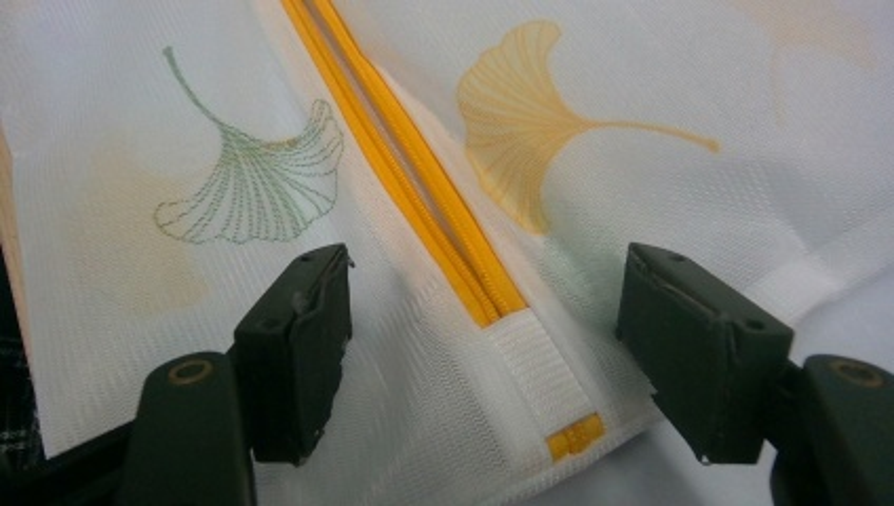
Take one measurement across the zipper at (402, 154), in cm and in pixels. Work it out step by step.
Physical size ≈ 1.5 cm
Edges: (377, 171), (423, 142)
Apparent size = √((423 - 377)² + (171 - 142)²) = 54 px
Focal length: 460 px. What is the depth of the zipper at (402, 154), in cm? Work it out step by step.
Distance from the camera = focal length × physical size / apparent size = 460 × 1.5 / 54 = 12.8 cm
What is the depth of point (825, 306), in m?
0.094
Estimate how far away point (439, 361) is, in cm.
8.7
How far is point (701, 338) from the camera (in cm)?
6.7
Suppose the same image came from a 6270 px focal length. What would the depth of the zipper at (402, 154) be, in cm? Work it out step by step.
Distance from the camera = focal length × physical size / apparent size = 6270 × 1.5 / 54 = 174.2 cm
